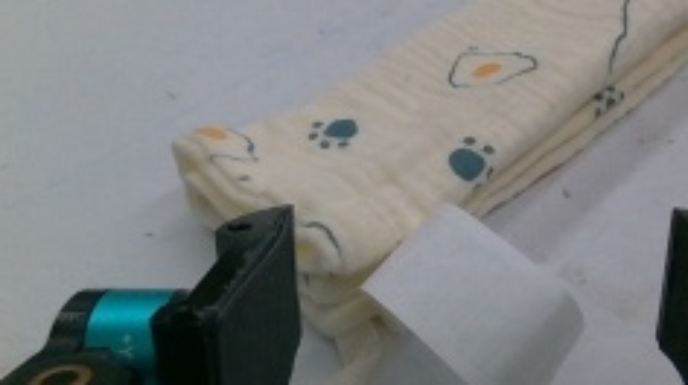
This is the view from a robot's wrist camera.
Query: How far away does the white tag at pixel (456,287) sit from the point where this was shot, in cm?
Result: 13.9cm, roughly.
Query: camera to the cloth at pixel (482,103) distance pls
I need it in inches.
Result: Its depth is about 7.5in.
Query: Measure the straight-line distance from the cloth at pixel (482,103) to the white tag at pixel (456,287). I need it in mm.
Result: Straight line: 72mm.
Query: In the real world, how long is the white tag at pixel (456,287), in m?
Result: close to 0.044m
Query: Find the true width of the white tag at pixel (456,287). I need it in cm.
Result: Probably around 2.9cm.
